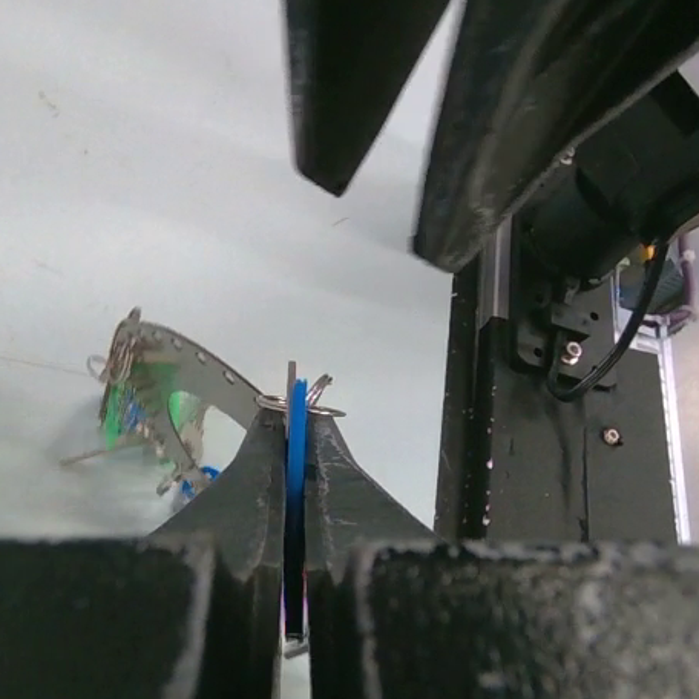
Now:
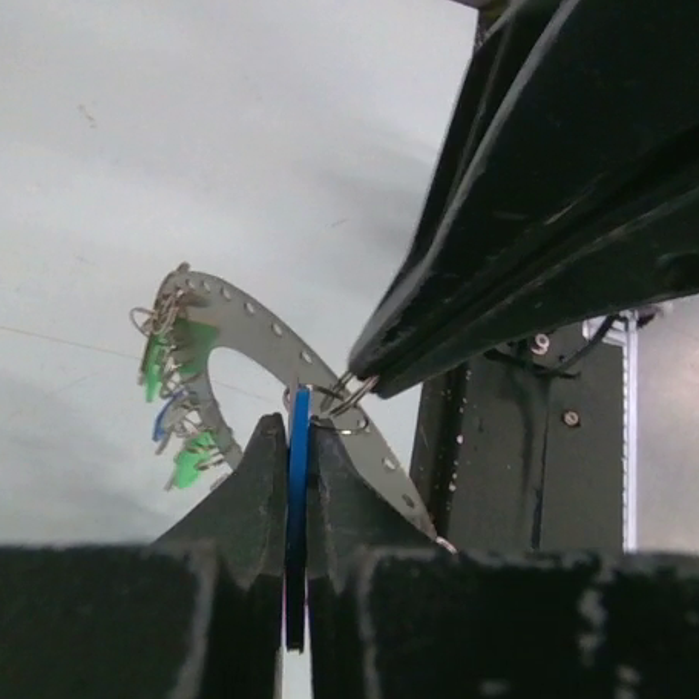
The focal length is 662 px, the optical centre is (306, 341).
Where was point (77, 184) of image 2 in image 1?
[36, 180]
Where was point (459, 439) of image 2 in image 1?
[489, 464]
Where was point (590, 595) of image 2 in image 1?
on the gripper
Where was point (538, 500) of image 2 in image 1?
[583, 532]
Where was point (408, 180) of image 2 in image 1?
[411, 176]
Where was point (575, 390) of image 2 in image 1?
[612, 404]
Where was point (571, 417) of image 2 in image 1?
[611, 435]
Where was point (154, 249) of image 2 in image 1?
[127, 252]
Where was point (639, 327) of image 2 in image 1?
[672, 333]
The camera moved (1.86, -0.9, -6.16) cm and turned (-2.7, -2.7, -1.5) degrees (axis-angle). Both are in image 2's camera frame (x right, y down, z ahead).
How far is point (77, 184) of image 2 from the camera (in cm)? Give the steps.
In image 1: (36, 180)
Lens distortion: small
With the camera's turn undone = (36, 180) rotated by (2.7, 2.7, 1.5) degrees = (73, 143)
Disparity in y = 143 - 184 = -41 px
Pixels from centre = 143 - 341 = -198 px
Depth = (focal length * move down - pixels from centre * move ahead) / disparity = (662 * (-0.9) - (-198) * (-6.16)) / (-41) = (-595.8 - 1219.68) / (-41) = -1815.48 / (-41) = 44.3 cm
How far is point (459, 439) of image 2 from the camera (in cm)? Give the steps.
In image 1: (489, 464)
Lens distortion: small
With the camera's turn undone = (489, 464) rotated by (2.7, 2.7, 1.5) degrees = (519, 439)
Disparity in x = 519 - 459 = 60 px
Pixels from centre = 519 - 306 = 213 px
Depth = (focal length * move right - pixels from centre * move ahead) / disparity = (662 * 1.86 - 213 * (-6.16)) / 60 = (1231.32 - (-1312.08)) / 60 = 2543.4 / 60 = 42.4 cm
